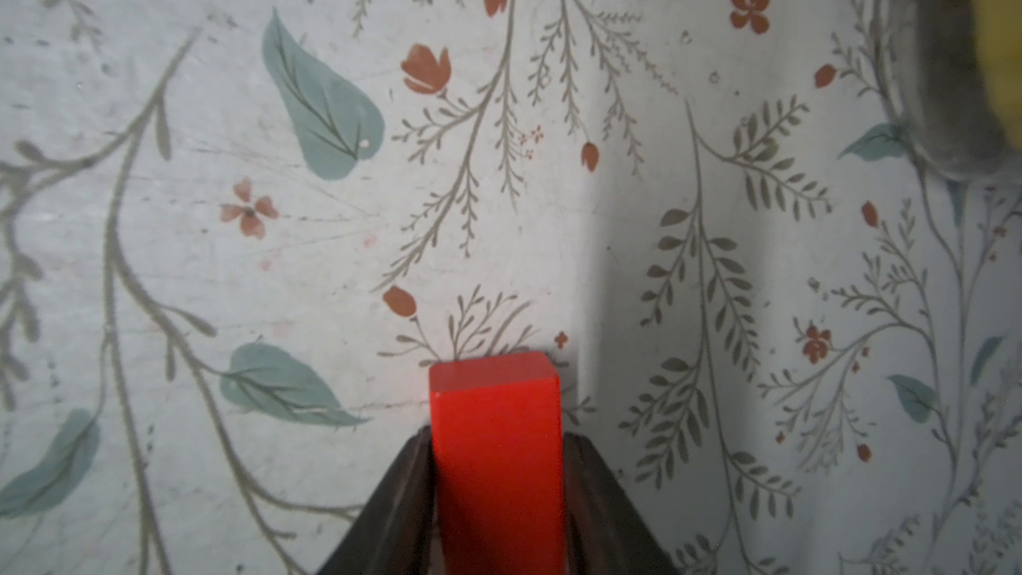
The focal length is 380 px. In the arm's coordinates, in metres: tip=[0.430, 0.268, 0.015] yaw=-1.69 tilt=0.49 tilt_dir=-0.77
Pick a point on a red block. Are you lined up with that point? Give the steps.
Red block: pixel (495, 471)
Spot straight below the gripper: (505, 456)
Error right in the picture ~ -0.005 m
Error up in the picture ~ 0.004 m
Picture right, in the arm's axes = (cos(yaw), sin(yaw)) = (cos(-1.69), sin(-1.69)) = (-0.119, -0.993)
Picture up, in the arm's axes = (-sin(yaw), cos(yaw)) = (0.993, -0.119)
Move = error right * picture right + error up * picture up = -0.005 * (-0.119, -0.993) + 0.004 * (0.993, -0.119) = (0.005, 0.004) m
Target = tip + move = (0.430, 0.268) + (0.005, 0.004) = (0.435, 0.272) m
Length of the move = sqrt(0.005**2 + 0.004**2) = 0.006 m
Lined up (within 0.02 m)? 0.006 < 0.02, so yes
